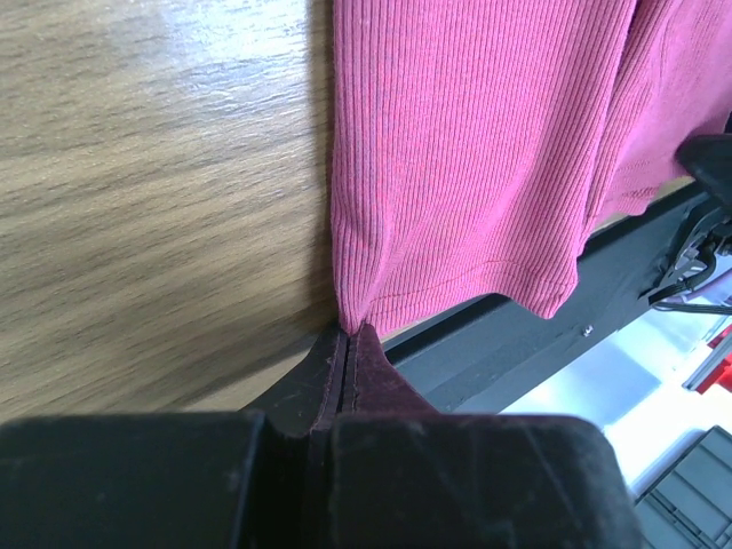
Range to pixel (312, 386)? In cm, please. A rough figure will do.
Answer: 9
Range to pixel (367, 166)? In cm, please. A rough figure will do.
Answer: 11
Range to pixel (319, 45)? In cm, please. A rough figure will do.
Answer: 9
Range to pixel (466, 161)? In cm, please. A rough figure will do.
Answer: 13
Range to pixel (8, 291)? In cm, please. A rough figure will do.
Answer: 8
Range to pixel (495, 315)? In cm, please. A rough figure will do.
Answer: 22
